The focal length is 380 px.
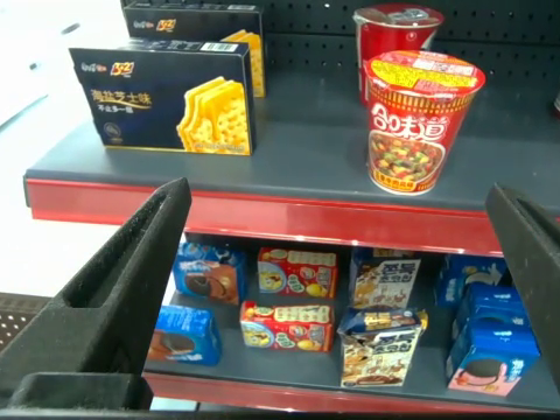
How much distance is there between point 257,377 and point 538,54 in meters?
0.628

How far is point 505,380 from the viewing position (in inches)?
21.14

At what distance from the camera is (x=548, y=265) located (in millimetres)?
93

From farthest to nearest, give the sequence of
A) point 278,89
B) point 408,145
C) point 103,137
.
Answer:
point 278,89 > point 103,137 > point 408,145

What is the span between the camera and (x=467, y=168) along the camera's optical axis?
0.361 meters

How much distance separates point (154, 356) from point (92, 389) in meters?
0.617

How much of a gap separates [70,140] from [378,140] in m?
0.314

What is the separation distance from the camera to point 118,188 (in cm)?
36.1

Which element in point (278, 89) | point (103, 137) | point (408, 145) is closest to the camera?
point (408, 145)

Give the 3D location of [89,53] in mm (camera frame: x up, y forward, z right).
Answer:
(140, 354, -169)

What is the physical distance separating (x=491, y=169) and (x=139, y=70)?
343 millimetres

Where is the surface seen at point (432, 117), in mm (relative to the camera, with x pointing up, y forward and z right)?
(69, 277, 113)

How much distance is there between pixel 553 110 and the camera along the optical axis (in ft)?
1.475

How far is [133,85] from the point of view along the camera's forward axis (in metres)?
0.364

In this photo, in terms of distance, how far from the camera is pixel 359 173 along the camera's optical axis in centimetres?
35.6

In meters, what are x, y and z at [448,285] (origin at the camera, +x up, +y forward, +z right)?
(-0.133, 0.655, 0.298)

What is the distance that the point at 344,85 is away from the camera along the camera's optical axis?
0.516 m

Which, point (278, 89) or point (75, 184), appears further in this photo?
point (278, 89)

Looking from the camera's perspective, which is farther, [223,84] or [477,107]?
[477,107]

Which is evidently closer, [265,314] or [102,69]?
[102,69]

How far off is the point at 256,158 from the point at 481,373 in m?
0.458

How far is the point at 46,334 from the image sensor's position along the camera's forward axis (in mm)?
76

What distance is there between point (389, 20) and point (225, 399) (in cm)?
59.3
